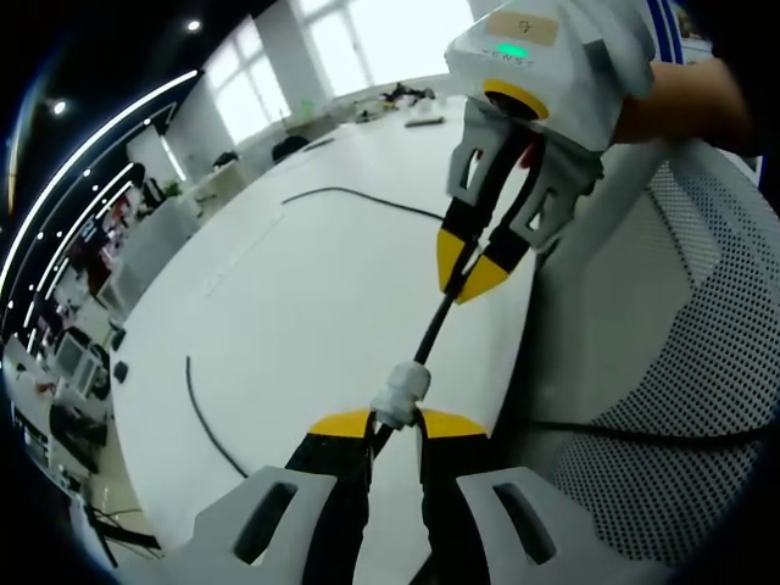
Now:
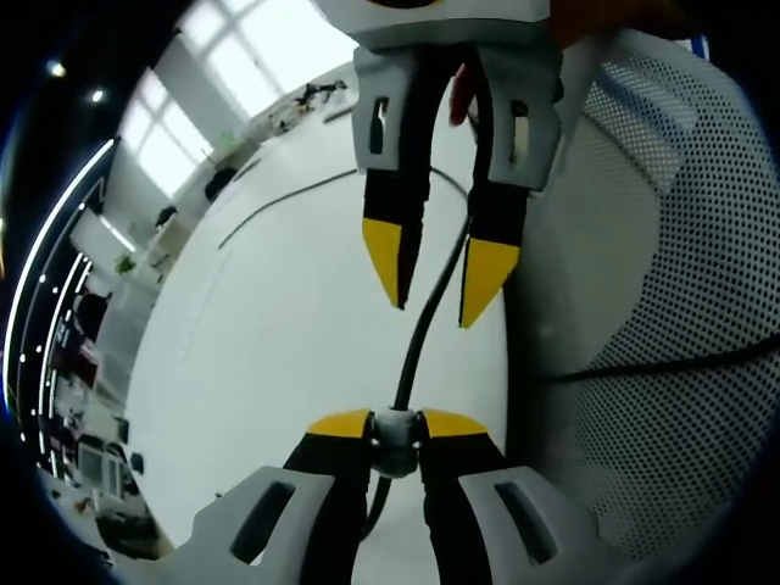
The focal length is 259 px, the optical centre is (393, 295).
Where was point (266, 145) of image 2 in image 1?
[343, 128]
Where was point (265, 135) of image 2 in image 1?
[344, 118]
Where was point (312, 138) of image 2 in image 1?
[390, 137]
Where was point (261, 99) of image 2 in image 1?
[350, 82]
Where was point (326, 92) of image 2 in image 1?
[414, 96]
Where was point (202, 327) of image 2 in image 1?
[234, 276]
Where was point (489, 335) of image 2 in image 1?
[497, 373]
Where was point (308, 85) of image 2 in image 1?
[399, 85]
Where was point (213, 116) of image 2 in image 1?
[300, 82]
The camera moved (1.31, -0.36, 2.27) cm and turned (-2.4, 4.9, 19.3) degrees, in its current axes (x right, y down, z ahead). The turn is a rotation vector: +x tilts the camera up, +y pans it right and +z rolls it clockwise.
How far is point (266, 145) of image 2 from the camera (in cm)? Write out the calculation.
Same point in image 1: (343, 128)
Lens distortion: too large to triangulate
Depth ≈ 116.9 cm
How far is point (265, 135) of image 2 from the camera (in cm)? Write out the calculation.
Same point in image 1: (344, 118)
Lens distortion: too large to triangulate
Depth ≈ 177.2 cm
